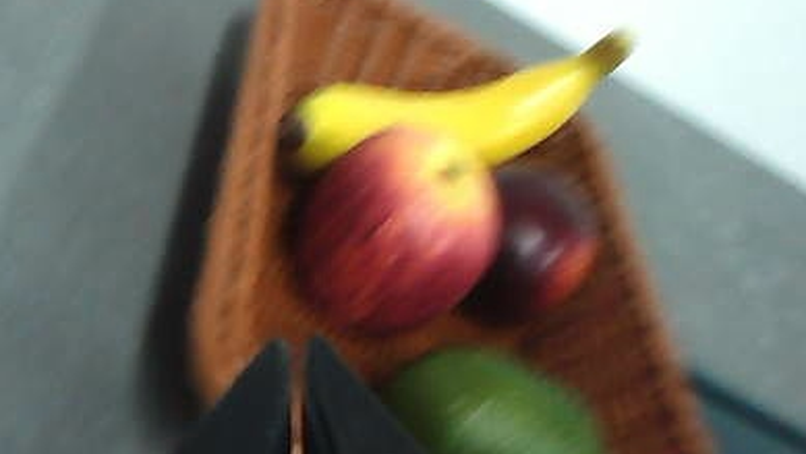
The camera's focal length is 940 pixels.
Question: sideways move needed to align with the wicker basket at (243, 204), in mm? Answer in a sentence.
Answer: My estimate is 18 mm to the left.

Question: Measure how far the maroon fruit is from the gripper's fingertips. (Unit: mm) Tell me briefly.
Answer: Close to 280 mm.

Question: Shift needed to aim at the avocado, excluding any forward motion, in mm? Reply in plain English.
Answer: Needs 64 mm to the right and 112 mm down to point at the avocado.

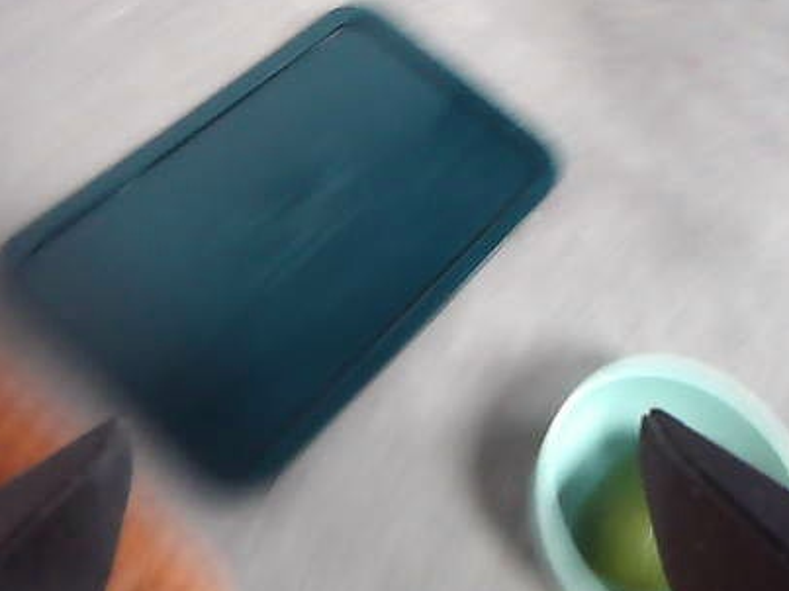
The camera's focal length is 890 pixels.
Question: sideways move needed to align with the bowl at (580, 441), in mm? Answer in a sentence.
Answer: My estimate is 87 mm to the right.

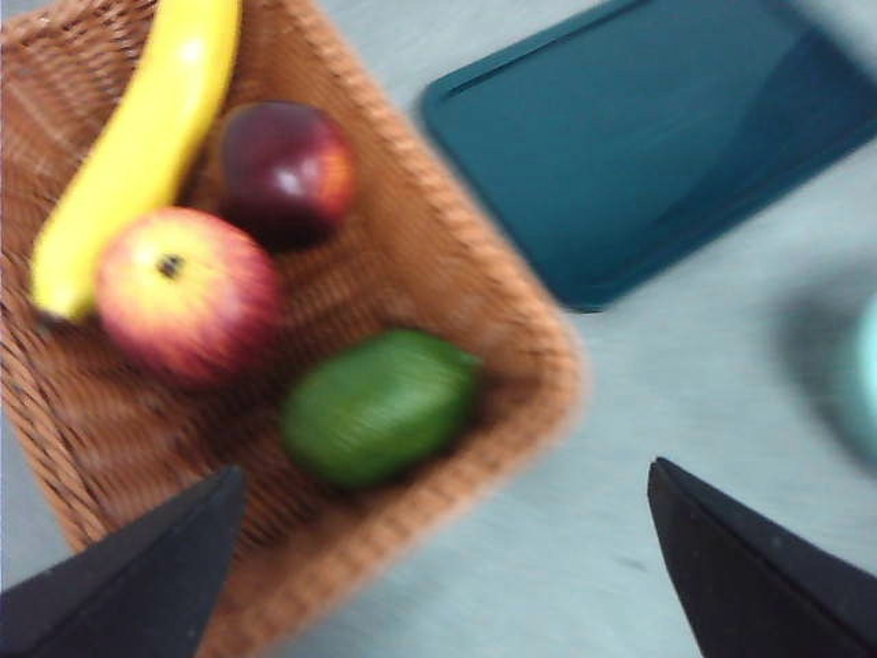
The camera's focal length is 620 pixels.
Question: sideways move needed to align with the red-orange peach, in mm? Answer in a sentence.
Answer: My estimate is 104 mm to the left.

